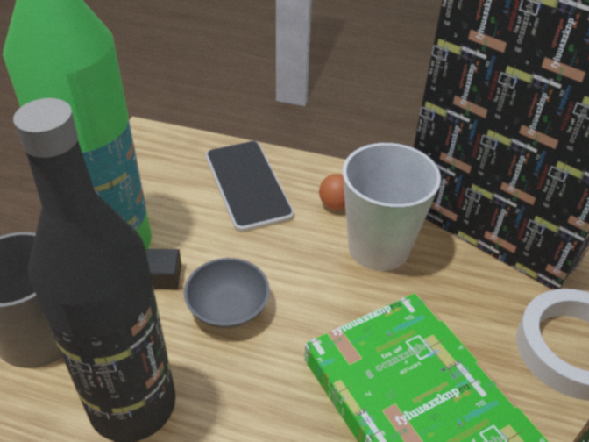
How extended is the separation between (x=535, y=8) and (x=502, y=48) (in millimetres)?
44

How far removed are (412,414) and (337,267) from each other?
0.186 m

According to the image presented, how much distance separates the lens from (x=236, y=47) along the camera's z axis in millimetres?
2709

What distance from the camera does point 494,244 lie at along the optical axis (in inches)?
26.18

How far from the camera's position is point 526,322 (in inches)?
23.23

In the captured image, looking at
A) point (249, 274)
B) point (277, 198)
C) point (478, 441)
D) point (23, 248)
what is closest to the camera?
point (478, 441)

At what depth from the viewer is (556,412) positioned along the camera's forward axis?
554mm

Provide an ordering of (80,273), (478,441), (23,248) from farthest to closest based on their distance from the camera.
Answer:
(23,248) → (478,441) → (80,273)

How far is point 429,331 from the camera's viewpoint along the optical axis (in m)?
0.576

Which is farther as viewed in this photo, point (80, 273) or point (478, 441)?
point (478, 441)

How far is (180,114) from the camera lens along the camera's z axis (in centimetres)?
237.0

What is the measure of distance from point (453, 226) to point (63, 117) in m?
0.463

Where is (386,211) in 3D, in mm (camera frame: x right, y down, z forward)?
(83, -8, 583)

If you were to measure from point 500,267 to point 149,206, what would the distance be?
383 mm

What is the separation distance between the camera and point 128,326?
0.425 metres

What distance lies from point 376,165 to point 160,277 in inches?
9.51

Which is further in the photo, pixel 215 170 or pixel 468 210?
pixel 215 170

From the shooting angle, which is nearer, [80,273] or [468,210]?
[80,273]

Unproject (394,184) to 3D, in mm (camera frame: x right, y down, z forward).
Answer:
(102, -37, 664)

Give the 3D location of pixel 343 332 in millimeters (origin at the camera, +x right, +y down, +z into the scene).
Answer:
(43, 99, 572)

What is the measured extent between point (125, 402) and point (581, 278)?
0.459 metres

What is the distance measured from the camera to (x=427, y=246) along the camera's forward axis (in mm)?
685

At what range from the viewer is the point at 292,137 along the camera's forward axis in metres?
2.287
